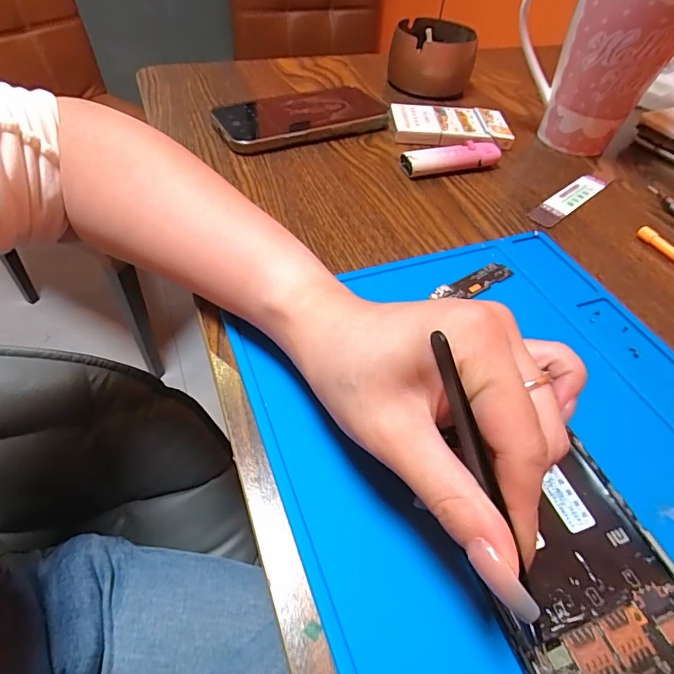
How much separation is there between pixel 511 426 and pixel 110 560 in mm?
375

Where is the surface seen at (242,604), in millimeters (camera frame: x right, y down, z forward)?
(-76, 215, 351)

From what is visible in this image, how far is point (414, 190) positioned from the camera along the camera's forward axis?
34.1 cm

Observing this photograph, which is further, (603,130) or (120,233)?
(603,130)

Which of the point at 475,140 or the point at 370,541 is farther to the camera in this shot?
the point at 475,140

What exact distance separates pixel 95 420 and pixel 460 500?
1.346 ft

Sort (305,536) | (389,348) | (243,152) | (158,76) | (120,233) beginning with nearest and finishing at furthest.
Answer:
(389,348), (305,536), (120,233), (243,152), (158,76)

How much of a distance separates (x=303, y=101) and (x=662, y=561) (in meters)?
0.41

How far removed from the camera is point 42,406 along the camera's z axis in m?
0.41

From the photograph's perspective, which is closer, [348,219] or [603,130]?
[348,219]

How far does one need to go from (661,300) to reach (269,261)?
0.25 m

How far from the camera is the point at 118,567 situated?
0.36 metres

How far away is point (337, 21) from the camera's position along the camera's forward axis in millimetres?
1188

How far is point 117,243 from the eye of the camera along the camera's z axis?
9.54 inches

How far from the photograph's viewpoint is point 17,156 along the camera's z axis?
23.3cm

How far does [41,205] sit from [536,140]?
41.1 centimetres

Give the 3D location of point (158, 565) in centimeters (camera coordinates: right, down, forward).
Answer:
(-15.4, 19.8, 37.8)

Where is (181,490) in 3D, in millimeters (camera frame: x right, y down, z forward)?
(-173, 171, 486)

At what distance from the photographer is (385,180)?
346 mm

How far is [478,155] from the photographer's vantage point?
35.8cm

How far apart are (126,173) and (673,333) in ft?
1.05

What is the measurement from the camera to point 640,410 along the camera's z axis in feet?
0.72

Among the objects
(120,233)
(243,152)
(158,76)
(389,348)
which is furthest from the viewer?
(158,76)
